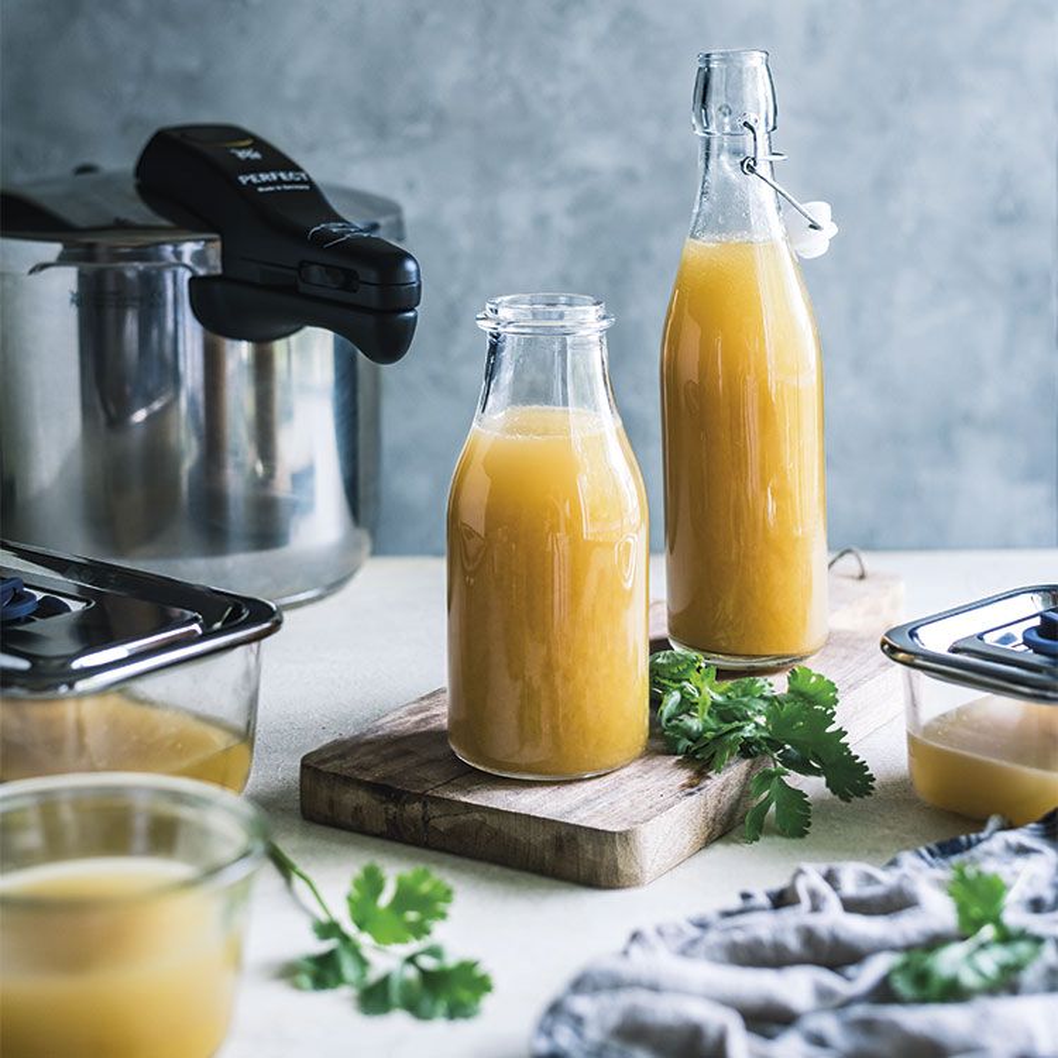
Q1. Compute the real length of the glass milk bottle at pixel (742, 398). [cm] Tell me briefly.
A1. A ruler laid along the glass milk bottle at pixel (742, 398) would read about 25.5cm.

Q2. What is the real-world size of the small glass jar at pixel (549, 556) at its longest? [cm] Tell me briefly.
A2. Judging from the image, the small glass jar at pixel (549, 556) is about 18.1cm long.

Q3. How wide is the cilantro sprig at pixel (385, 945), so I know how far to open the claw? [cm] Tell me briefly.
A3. The cilantro sprig at pixel (385, 945) measures 5.1cm across.

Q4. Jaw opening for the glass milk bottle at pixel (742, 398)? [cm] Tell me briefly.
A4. The width of the glass milk bottle at pixel (742, 398) is 6.5cm.

